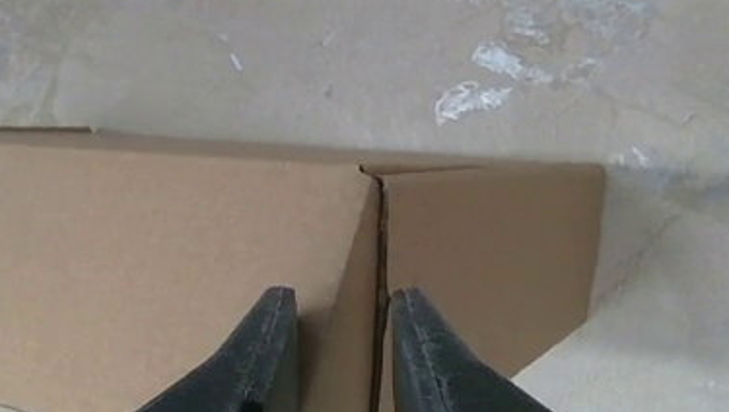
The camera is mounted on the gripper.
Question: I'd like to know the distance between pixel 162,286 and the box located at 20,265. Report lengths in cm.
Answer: Roughly 4.2 centimeters.

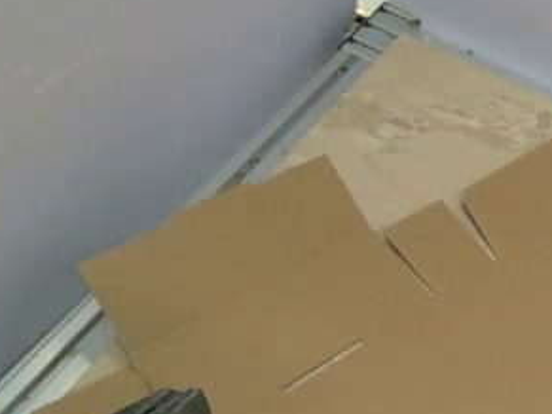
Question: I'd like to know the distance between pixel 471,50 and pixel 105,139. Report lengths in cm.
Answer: Roughly 35.0 centimeters.

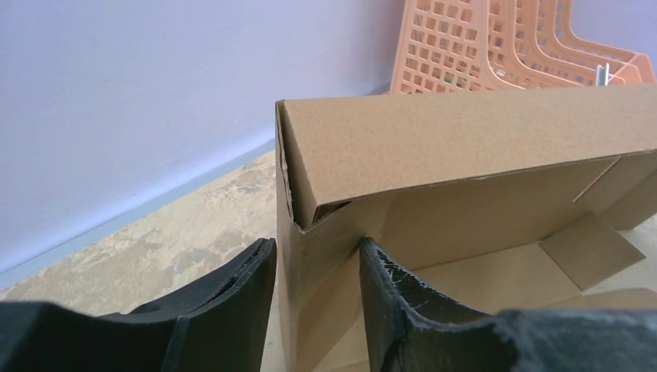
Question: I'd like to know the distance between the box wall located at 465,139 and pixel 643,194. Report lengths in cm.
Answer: Roughly 27.2 centimeters.

